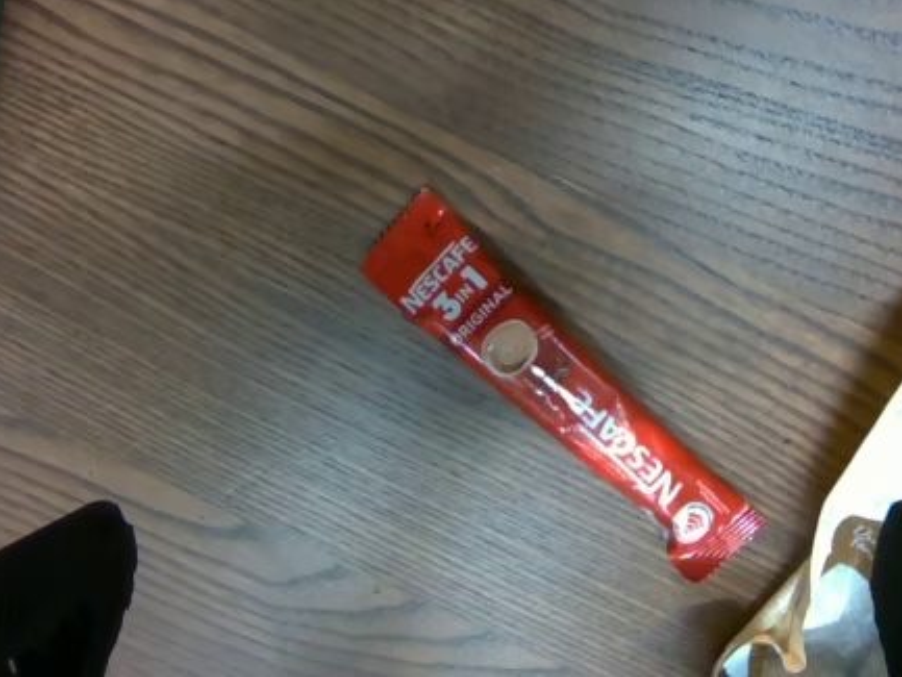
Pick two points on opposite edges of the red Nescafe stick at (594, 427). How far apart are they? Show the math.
Physical span ≈ 15.5 cm
Edges: (392, 227), (727, 559)
Span in the image = sqrt((727 - 392)^2 + (559 - 227)^2) = 472 px
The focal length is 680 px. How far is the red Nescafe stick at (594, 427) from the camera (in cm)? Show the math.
Depth = focal length * physical span / span in the image = 680 * 15.5 / 472 = 22.3 cm
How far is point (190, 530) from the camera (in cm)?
25.5
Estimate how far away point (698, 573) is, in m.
0.226
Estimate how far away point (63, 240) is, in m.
0.226
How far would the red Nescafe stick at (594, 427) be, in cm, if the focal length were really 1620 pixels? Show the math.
Depth = focal length * physical span / span in the image = 1620 * 15.5 / 472 = 53.2 cm
